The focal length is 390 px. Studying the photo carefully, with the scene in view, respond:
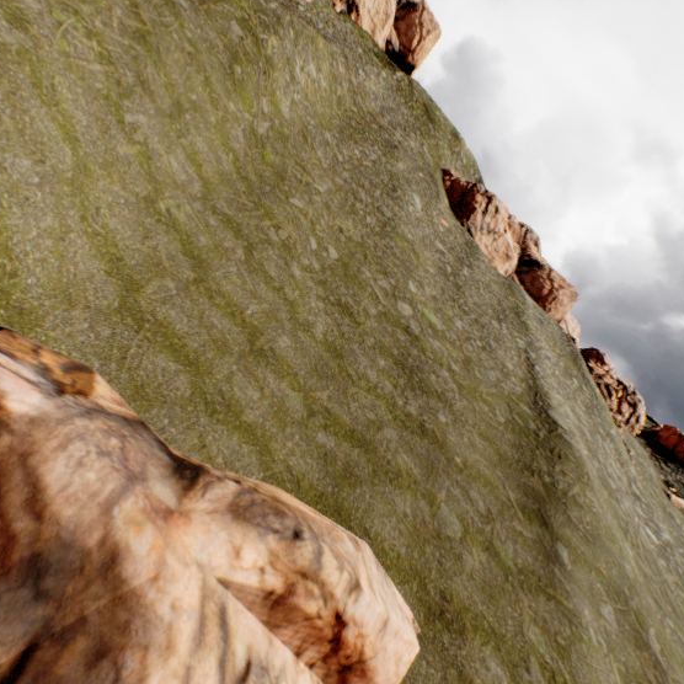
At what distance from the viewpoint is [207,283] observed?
14.1 m

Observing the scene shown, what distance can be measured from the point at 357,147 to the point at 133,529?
116ft

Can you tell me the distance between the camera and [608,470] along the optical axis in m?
29.2

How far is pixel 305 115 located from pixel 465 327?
19603 millimetres

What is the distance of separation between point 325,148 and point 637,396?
4981 cm

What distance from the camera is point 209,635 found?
5915 millimetres

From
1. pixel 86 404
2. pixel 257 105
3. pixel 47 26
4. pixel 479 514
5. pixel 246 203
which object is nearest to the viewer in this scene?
pixel 86 404

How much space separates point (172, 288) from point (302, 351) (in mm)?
5343

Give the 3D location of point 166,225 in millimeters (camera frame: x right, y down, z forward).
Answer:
(-6088, -4082, 13827)

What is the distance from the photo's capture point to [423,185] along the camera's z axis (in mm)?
42494

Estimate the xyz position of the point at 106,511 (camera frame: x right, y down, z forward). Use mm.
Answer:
(-3211, 2301, 5585)

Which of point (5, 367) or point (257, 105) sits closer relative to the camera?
point (5, 367)

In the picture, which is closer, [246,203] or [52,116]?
[52,116]

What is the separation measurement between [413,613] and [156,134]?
18146mm

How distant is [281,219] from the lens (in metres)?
20.3

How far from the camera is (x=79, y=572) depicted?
5145 millimetres

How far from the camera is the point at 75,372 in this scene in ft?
24.5

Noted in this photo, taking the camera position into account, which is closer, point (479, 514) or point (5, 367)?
point (5, 367)

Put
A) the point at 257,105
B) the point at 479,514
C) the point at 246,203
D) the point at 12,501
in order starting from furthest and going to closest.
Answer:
the point at 257,105 → the point at 246,203 → the point at 479,514 → the point at 12,501

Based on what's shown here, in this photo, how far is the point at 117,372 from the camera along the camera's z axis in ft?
32.4

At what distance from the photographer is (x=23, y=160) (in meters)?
9.35

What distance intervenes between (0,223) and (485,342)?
27.6 meters

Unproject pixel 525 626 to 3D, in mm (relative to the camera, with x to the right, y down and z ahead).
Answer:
(6020, 9260, 12942)
